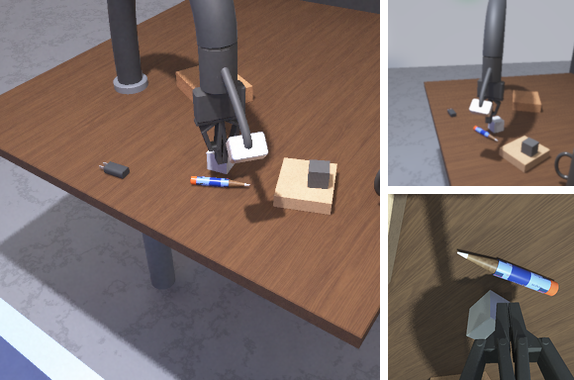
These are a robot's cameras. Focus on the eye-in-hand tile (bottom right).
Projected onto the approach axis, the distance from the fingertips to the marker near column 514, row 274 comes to 37 mm.
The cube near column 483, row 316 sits 175 mm from the camera.
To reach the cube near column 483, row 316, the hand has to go left.
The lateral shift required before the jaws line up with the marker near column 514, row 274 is 9 mm right.
